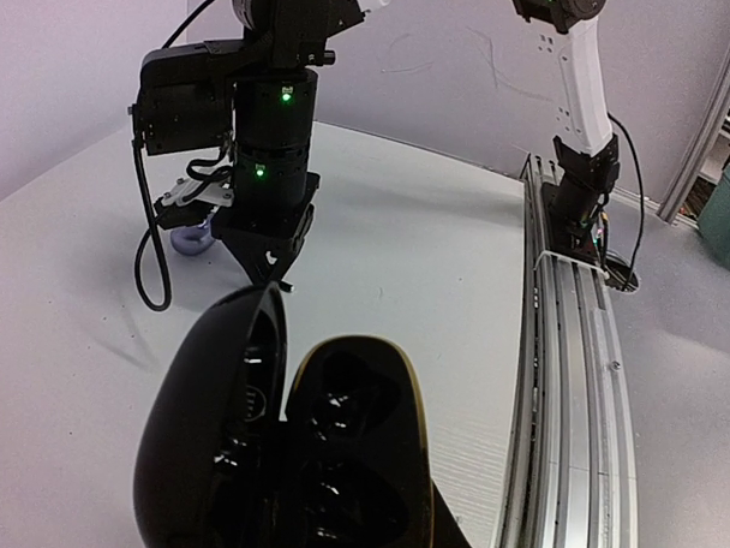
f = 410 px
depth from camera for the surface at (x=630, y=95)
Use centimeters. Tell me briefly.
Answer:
Measured from the camera, the surface at (x=630, y=95) is 57.4 cm away.
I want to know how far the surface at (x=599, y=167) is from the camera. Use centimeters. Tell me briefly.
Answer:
The camera is separated from the surface at (x=599, y=167) by 45.8 cm.
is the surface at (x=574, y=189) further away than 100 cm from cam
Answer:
No.
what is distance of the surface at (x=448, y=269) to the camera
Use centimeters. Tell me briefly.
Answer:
The surface at (x=448, y=269) has a depth from the camera of 45.2 cm.
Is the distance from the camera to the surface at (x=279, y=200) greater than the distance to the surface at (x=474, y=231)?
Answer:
No.
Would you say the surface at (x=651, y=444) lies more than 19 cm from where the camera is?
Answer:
Yes.
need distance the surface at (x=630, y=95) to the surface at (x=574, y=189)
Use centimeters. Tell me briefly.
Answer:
Straight-line distance, the surface at (x=630, y=95) to the surface at (x=574, y=189): 27.5 cm.
